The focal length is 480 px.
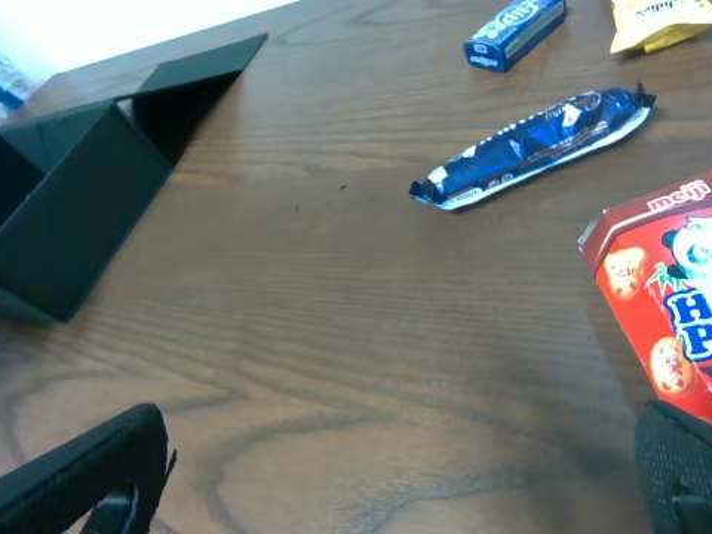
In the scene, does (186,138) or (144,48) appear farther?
(144,48)

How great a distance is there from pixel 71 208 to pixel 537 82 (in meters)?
0.38

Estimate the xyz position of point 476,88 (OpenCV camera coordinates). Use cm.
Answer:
(9.4, -13.8, 36.5)

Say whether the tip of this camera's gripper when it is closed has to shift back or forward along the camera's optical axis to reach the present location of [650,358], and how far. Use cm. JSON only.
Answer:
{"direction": "forward", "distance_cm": 7.7}

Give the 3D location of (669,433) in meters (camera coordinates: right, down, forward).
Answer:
(0.055, 0.029, 0.080)

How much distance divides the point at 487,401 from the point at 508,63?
0.26 metres

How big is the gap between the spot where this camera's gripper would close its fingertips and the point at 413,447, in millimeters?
136

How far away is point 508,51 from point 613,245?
0.717 feet

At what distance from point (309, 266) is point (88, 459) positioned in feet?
0.82

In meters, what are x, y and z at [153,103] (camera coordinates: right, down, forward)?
(-0.260, -0.212, 0.639)

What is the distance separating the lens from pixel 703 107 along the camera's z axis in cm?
26.2

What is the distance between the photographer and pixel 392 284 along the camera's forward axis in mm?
284

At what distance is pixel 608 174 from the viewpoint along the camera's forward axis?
263 millimetres

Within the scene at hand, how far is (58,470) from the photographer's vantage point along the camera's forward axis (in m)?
0.07

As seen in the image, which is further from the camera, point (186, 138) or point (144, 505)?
point (186, 138)

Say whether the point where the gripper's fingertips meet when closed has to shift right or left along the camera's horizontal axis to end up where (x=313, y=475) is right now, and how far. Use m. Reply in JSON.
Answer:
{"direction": "left", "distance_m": 0.027}

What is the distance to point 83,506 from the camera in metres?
0.07

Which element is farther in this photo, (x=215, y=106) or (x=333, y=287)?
(x=215, y=106)

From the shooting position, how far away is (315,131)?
0.43 metres

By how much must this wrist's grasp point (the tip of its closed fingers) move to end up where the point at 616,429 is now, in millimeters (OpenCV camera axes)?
(98, 32, 92)

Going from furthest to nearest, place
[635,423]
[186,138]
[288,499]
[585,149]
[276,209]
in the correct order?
[186,138] → [276,209] → [585,149] → [288,499] → [635,423]

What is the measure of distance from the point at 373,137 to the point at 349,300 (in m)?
0.15

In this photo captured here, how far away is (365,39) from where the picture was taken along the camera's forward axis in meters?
0.50

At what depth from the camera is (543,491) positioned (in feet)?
0.61

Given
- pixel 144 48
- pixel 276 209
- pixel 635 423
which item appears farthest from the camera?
pixel 144 48

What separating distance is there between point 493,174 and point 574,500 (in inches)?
6.88

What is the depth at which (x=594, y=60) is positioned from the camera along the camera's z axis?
1.071 feet
